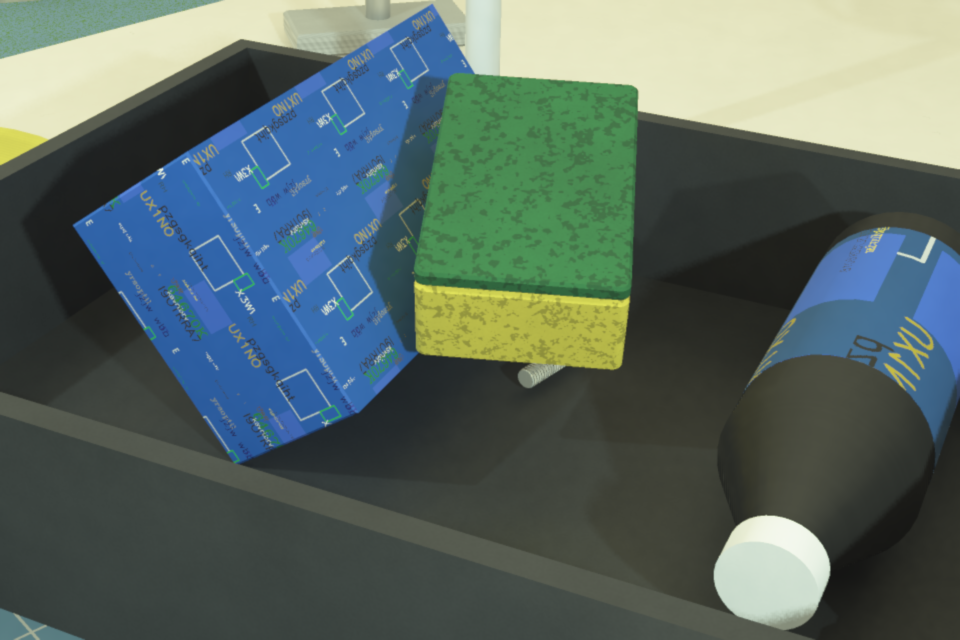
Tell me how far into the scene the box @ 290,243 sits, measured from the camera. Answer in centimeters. Approximately 48.4 cm.
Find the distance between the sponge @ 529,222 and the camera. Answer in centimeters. Approximately 48.8 cm.
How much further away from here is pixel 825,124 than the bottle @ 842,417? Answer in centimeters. Approximately 37.3 cm.
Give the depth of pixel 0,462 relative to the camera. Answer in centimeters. Approximately 42.2 cm.
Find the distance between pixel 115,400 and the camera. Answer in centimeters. Approximately 55.2 cm.
